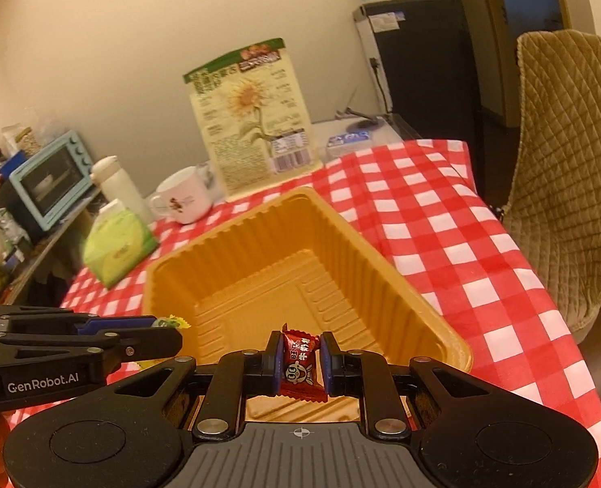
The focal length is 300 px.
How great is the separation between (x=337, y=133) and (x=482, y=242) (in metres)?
0.467

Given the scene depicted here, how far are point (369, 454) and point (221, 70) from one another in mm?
575

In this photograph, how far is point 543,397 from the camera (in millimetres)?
145

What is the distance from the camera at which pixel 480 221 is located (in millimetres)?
305

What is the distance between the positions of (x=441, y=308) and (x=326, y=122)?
63.2 cm

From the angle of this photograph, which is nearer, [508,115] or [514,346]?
[514,346]

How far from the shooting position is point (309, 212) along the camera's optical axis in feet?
1.119

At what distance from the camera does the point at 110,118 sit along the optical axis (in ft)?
3.581

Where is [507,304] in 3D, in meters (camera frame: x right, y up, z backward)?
(0.181, -0.050, -0.217)

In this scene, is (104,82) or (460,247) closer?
(460,247)

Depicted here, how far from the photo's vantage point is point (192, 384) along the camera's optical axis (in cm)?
8.1

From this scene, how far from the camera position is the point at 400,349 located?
0.203 meters

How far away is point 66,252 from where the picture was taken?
1.117 meters

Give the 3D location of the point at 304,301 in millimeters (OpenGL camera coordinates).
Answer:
(5, -58, -303)

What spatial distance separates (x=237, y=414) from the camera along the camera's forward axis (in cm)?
5.9

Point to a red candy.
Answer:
(301, 365)

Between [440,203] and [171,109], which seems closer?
[440,203]

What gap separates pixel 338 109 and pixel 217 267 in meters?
0.971
